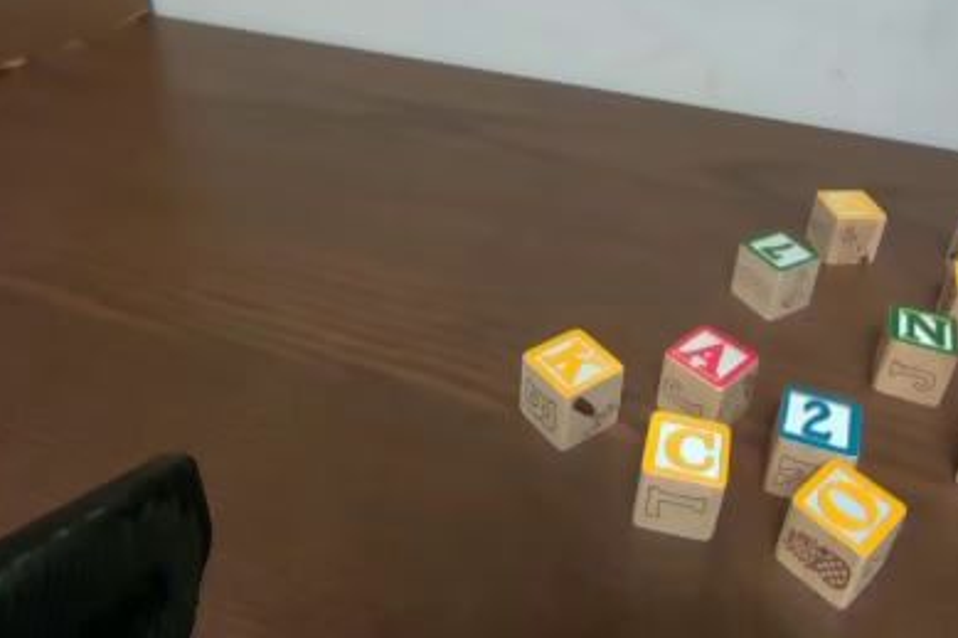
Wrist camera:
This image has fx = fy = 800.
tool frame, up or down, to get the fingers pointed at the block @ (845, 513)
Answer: down
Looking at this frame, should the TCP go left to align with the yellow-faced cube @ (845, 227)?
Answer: no
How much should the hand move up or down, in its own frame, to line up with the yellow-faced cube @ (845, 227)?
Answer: down by 4.9 in
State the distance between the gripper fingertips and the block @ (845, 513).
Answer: about 7.9 in
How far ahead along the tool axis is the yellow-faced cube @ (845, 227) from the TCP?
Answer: about 12.4 in
